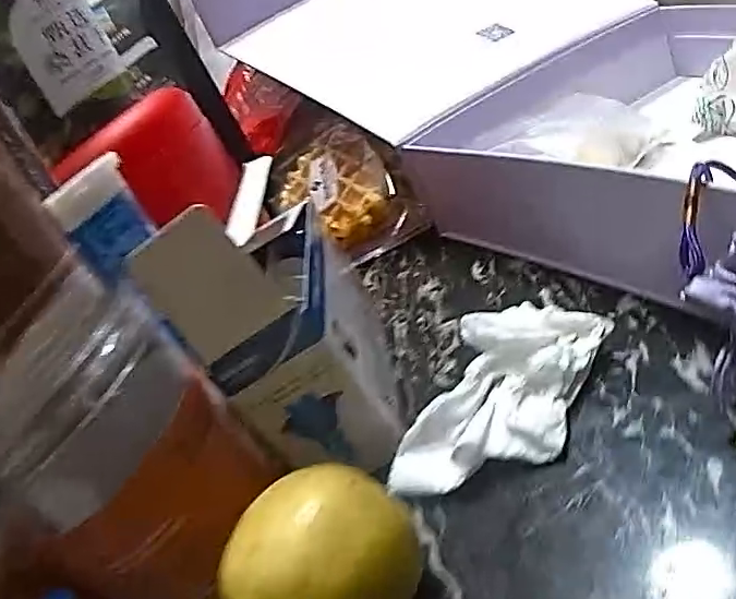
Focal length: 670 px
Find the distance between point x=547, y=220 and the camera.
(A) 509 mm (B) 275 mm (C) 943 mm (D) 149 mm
B
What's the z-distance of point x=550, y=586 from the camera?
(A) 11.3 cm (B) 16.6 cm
B
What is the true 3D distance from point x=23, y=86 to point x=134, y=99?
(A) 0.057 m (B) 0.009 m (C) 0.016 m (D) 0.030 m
A
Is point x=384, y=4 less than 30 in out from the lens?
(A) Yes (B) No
A
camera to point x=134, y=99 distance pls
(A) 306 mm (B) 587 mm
A
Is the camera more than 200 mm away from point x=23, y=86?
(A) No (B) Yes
B
